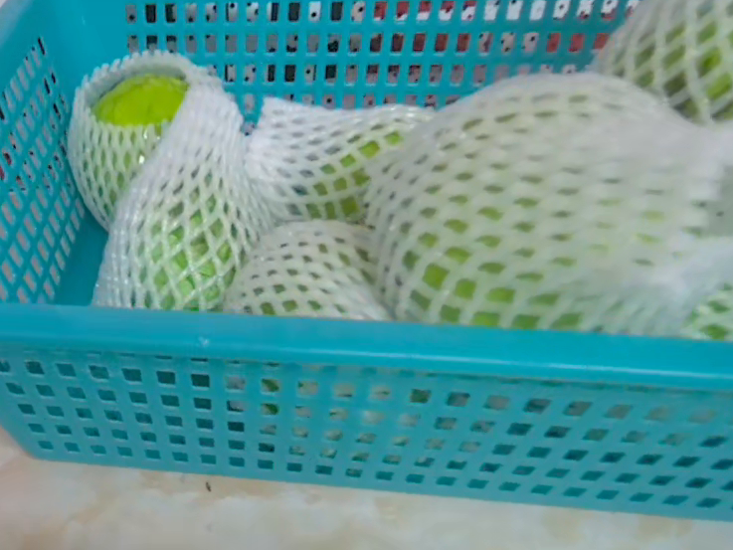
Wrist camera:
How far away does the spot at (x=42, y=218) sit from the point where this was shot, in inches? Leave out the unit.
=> 11.7
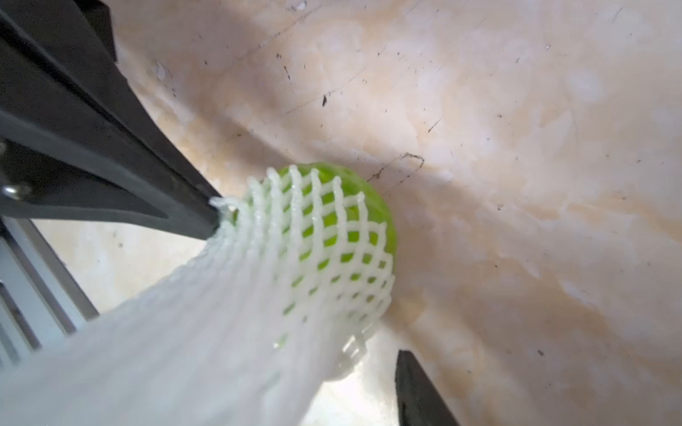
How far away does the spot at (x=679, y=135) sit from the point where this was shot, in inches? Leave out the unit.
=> 5.2
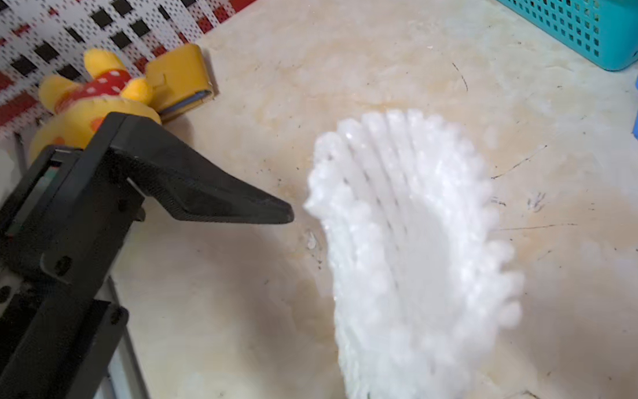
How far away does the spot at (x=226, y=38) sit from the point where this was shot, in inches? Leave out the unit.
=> 23.7
